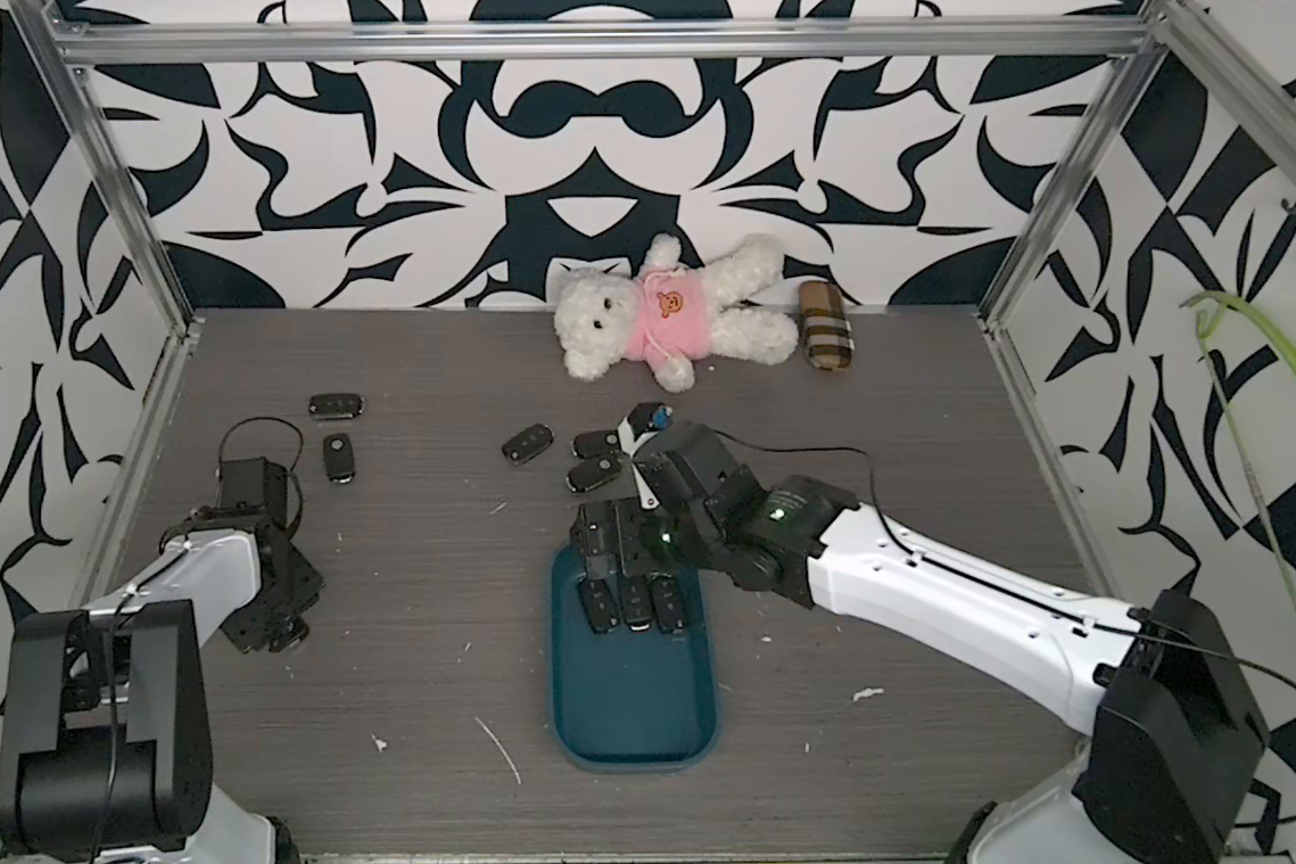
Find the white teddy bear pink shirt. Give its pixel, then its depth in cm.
(668, 315), 111.7 cm
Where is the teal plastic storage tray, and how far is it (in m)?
(644, 701), 0.875 m
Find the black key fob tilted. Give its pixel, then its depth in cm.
(525, 444), 106.3 cm
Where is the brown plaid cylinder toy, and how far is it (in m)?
(828, 335), 1.156 m
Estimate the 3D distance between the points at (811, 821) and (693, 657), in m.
0.183
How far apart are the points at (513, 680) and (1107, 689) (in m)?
0.578
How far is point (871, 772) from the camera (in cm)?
84.1
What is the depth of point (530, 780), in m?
0.838
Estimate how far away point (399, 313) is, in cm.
123.3
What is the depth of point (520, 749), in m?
0.854
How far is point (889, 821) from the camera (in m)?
0.812
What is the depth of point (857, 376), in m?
1.166
